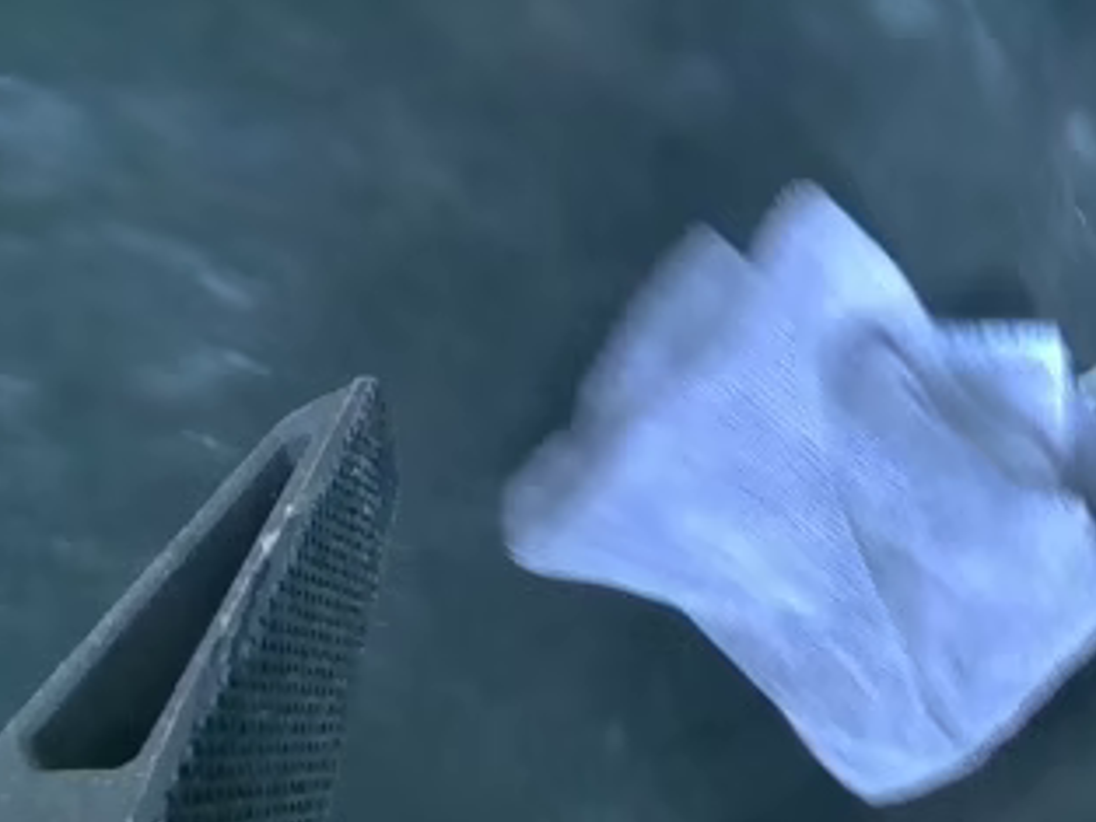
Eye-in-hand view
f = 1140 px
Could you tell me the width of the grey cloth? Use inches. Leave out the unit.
4.7
